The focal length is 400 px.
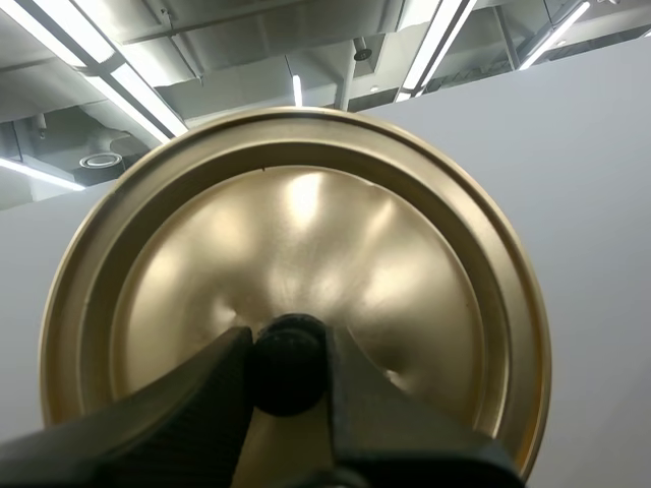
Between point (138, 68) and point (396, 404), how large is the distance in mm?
2902

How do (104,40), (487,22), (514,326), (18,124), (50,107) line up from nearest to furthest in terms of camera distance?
1. (514,326)
2. (104,40)
3. (50,107)
4. (18,124)
5. (487,22)

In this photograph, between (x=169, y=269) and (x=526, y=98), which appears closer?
(x=169, y=269)

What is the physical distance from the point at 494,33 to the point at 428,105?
3.778 metres

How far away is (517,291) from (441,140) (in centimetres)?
39.0

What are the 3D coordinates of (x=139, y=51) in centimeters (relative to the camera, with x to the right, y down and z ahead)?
(-113.4, -113.0, 230.4)

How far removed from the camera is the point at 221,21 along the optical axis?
223.7 cm

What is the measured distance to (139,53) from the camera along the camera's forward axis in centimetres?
231.4

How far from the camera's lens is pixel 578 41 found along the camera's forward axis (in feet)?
11.466

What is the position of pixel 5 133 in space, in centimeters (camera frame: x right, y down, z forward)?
(-257.1, -86.2, 308.1)

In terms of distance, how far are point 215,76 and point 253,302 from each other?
3202 millimetres

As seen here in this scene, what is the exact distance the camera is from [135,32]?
6.999ft

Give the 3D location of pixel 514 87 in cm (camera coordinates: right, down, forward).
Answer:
(23.6, -20.2, 51.0)

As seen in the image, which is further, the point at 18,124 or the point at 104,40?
the point at 18,124

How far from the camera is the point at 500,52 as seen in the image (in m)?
3.748

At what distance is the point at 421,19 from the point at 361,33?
1.400ft

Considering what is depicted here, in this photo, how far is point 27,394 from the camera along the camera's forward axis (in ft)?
1.581

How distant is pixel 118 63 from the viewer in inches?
85.87

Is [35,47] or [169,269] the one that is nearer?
[169,269]

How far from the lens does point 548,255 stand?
0.489m

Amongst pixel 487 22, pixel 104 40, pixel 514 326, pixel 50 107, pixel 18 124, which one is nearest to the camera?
pixel 514 326

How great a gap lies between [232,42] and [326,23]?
1.973ft

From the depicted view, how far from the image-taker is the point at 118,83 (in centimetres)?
232.6
